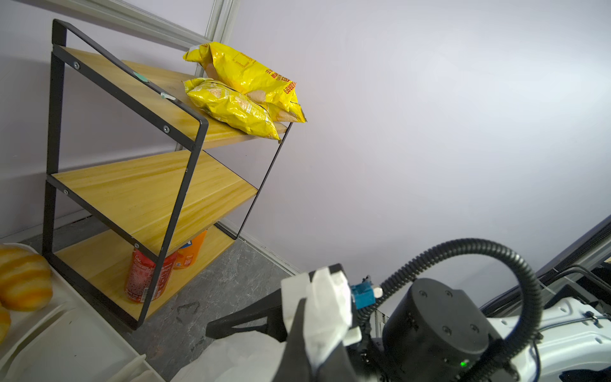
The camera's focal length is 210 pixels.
Identify the one closer to the camera: the surface at (295,344) or the surface at (366,263).
a. the surface at (366,263)
b. the surface at (295,344)
Answer: b
The surface at (310,327) is less than 4.6 cm from camera, true?
a. No
b. Yes
Answer: a
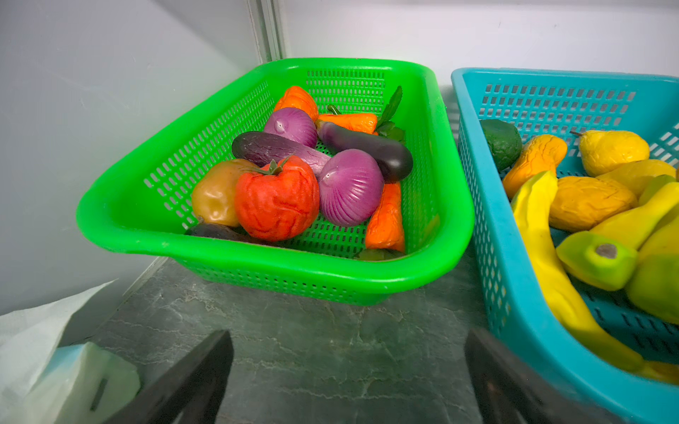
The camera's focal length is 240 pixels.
Identify the one closer to the camera: the surface at (569,349) or the surface at (404,220).
a. the surface at (404,220)
b. the surface at (569,349)
Answer: b
The surface at (180,31) is less than 43 cm from camera, true?
a. Yes
b. No
Answer: a
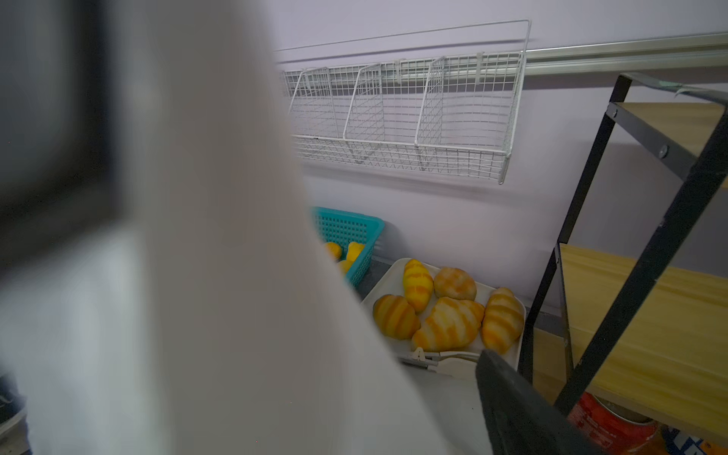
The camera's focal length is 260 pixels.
Identify the one closer to the camera: the surface at (355,120) or the surface at (360,27).
a. the surface at (355,120)
b. the surface at (360,27)
Answer: b
The surface at (394,204) is less than 100 cm from camera, true?
a. No
b. Yes
Answer: b
